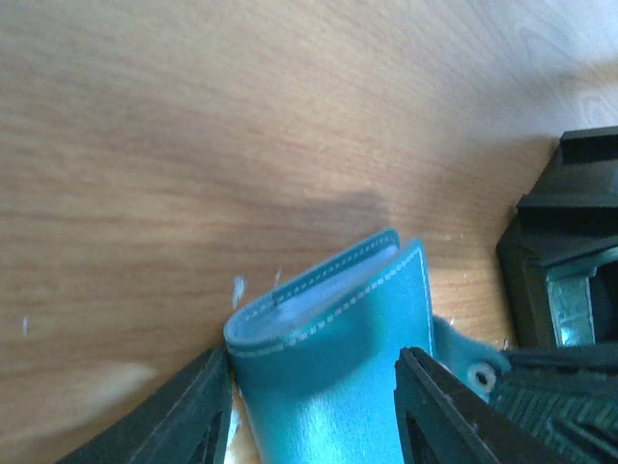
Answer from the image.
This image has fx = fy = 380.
In camera coordinates, the spot at pixel (144, 260) has a depth of 3.3 in.
Given the spot at pixel (510, 256) and the spot at pixel (404, 302), the farther one from the lens is the spot at pixel (510, 256).
In camera coordinates, the spot at pixel (417, 365) has a depth of 3.2 in.
Relative to the camera, the spot at pixel (271, 75) sits at a depth of 4.1 in.
